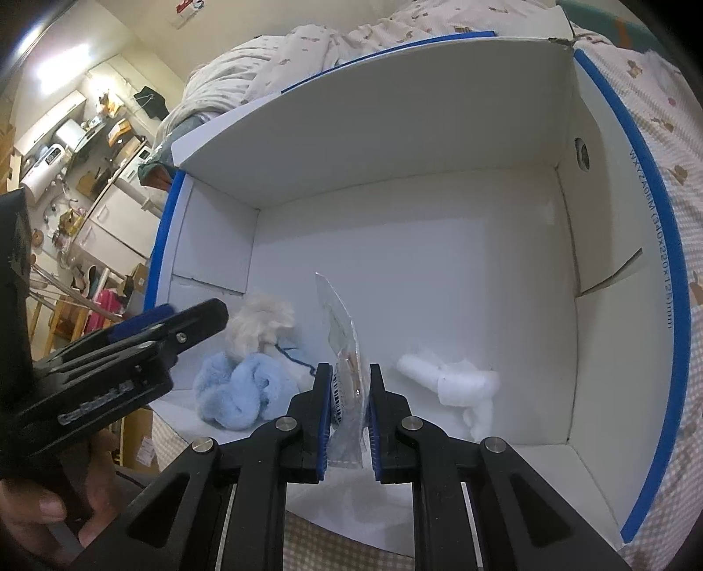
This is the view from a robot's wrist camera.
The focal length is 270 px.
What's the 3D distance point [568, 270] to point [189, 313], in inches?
around 9.6 inches
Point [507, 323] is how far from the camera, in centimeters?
around 16.6 centimeters
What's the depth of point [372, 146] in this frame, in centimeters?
around 18.8 centimeters
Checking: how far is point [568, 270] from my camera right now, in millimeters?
around 147 millimeters
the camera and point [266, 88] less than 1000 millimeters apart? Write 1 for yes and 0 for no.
1
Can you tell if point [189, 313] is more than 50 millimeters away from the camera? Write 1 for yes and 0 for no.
1
